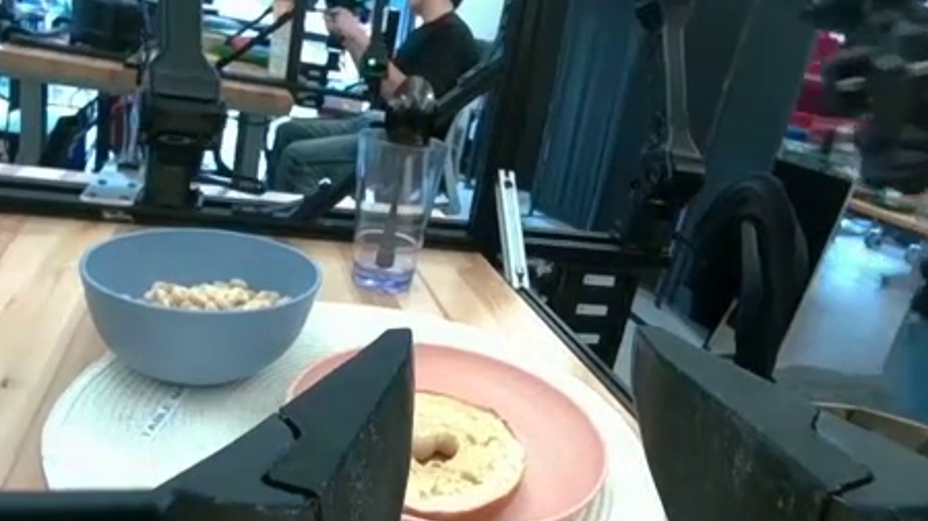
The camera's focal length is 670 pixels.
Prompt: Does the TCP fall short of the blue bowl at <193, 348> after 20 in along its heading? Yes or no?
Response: no

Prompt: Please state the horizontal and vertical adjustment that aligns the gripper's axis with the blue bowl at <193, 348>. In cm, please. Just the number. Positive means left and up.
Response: (17.0, -13.7)

